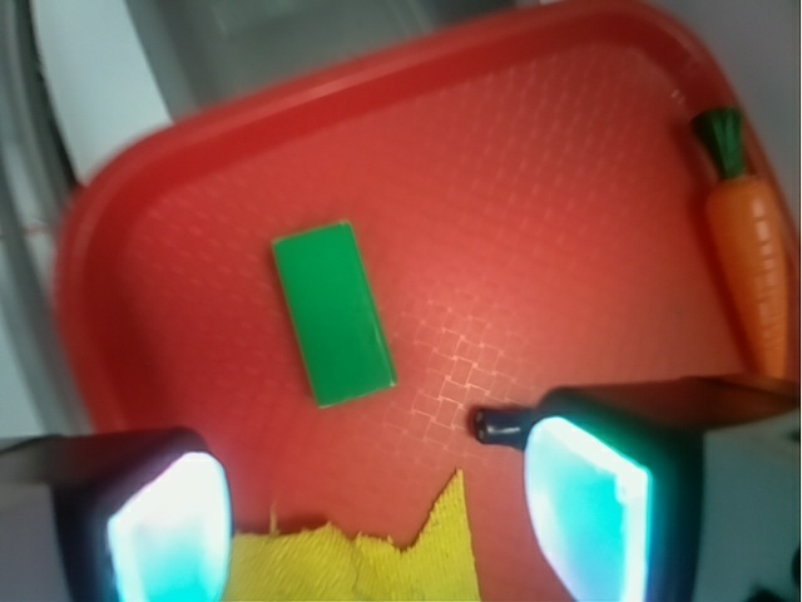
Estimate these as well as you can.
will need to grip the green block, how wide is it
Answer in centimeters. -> ~2.9 cm.
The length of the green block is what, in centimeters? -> ~5.9 cm.
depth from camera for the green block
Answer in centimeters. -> ~14.3 cm.
